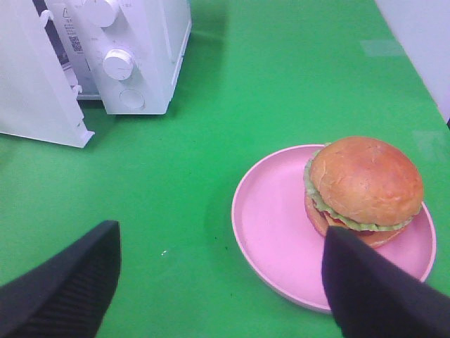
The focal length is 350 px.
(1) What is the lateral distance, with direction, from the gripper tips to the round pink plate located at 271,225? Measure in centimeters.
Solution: 5.7 to the right
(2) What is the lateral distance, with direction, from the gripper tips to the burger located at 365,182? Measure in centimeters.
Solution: 13.3 to the right
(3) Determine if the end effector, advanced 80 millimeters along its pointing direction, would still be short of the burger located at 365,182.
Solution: Yes.
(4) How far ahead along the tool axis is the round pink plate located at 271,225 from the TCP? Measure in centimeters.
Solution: 24.5
